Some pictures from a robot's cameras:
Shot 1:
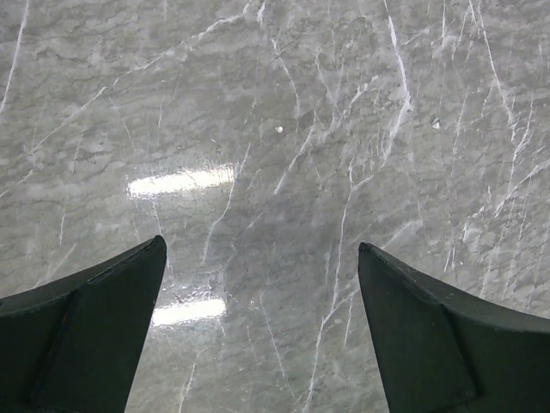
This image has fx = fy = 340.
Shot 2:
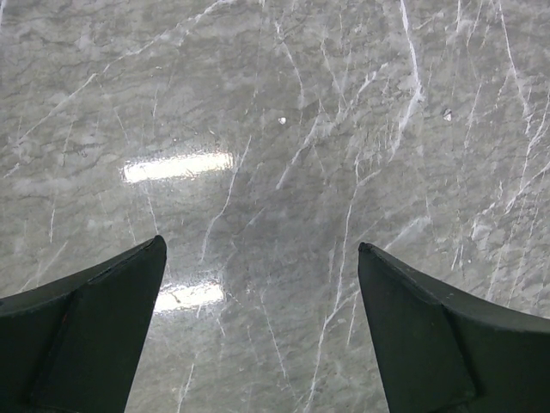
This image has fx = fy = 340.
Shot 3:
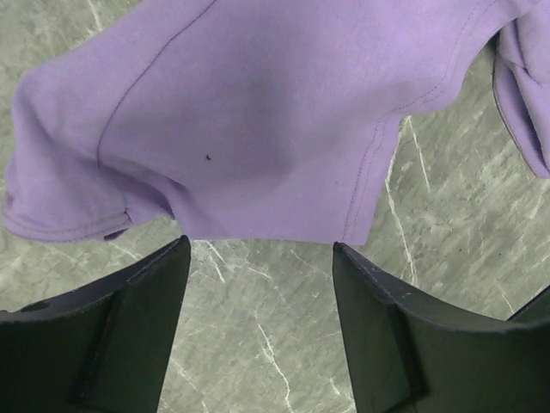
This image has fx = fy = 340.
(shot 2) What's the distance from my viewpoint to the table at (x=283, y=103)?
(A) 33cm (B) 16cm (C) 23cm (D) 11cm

A

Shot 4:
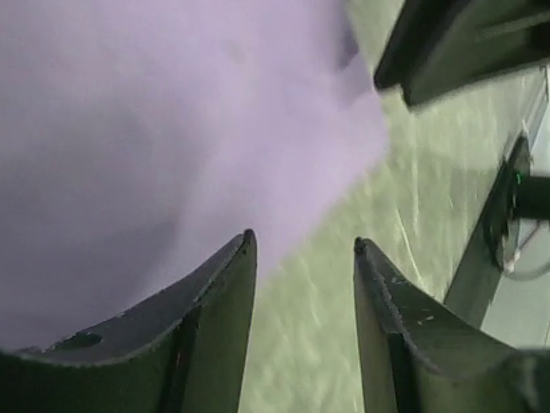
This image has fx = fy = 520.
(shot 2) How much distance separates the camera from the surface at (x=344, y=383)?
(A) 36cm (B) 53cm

A

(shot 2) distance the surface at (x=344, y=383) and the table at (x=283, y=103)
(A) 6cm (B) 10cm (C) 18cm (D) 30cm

D

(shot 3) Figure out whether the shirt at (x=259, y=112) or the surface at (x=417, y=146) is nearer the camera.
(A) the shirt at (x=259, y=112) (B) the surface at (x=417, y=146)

A

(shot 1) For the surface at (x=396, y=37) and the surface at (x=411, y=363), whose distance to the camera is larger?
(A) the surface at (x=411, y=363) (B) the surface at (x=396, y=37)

B

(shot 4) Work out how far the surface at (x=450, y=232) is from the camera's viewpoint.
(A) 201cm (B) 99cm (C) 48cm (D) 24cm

C

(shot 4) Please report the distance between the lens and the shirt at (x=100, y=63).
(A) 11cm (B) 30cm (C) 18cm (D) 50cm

C

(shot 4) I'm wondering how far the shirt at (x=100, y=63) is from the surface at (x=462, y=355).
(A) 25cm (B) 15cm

B

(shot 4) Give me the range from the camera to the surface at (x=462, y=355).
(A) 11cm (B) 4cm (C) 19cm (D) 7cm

D

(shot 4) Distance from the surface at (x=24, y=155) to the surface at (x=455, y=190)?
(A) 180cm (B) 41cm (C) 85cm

B

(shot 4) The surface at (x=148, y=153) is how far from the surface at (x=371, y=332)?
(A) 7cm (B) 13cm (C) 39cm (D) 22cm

B

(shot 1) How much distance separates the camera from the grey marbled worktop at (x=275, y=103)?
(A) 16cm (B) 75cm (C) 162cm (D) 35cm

D

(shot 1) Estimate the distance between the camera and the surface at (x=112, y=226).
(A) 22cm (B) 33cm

B

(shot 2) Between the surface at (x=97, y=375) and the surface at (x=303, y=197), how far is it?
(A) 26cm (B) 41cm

A

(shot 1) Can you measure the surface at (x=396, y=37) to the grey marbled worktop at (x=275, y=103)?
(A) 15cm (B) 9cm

A

